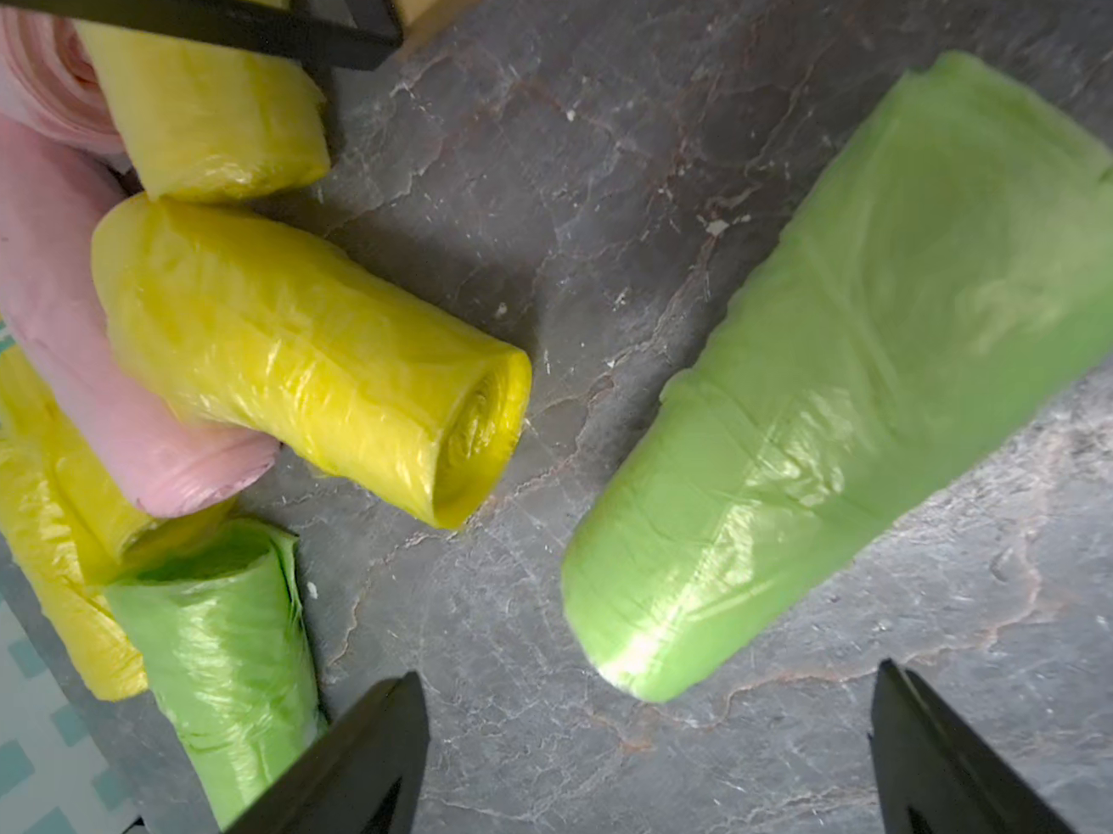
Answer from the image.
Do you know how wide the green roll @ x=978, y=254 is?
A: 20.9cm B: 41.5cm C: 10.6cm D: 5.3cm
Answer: D
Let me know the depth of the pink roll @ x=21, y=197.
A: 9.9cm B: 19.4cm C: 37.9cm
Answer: B
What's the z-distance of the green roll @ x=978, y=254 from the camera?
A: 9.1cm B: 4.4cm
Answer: A
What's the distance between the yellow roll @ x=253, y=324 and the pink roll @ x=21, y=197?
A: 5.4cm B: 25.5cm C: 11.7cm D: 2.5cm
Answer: C
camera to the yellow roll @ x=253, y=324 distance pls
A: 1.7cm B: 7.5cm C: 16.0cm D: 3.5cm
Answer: C
